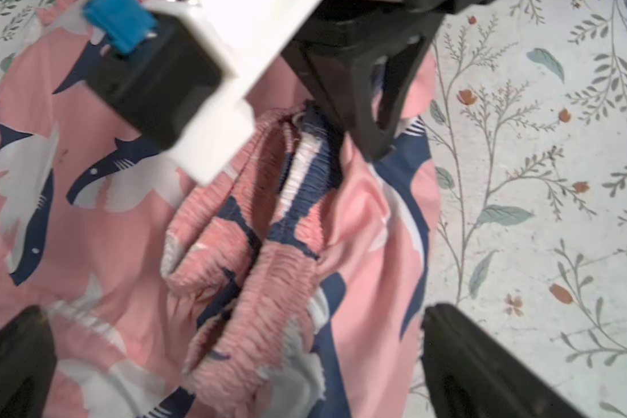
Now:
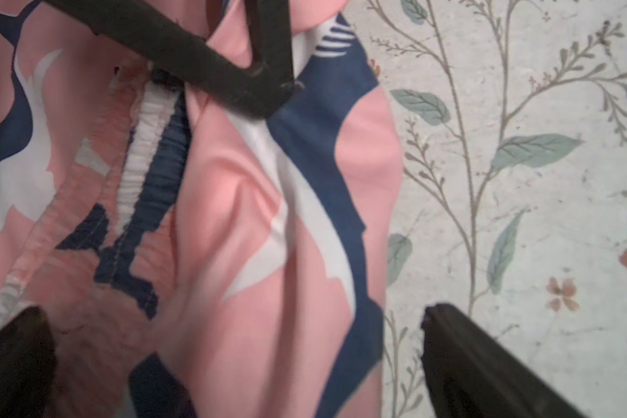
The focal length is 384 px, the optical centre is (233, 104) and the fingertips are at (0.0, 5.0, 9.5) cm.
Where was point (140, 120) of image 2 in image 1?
[298, 152]
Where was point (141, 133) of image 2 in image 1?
[298, 159]
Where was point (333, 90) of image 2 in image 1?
[411, 154]
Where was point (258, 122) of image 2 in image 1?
[370, 163]
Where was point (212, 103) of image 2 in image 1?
[357, 148]
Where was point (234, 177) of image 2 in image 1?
[367, 190]
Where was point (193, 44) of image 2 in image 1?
[363, 116]
